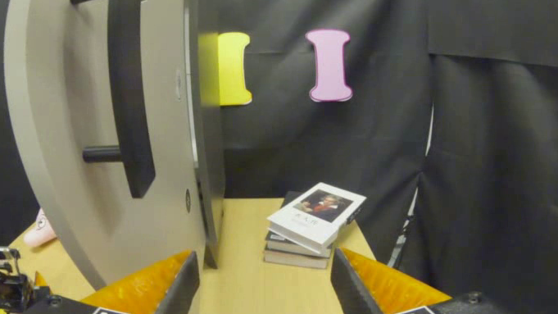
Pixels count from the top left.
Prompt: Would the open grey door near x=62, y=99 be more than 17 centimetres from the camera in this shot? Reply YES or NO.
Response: NO

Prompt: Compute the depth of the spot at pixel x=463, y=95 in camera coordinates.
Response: about 78.4 centimetres

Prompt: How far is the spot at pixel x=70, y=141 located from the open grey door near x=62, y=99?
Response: about 2.3 centimetres

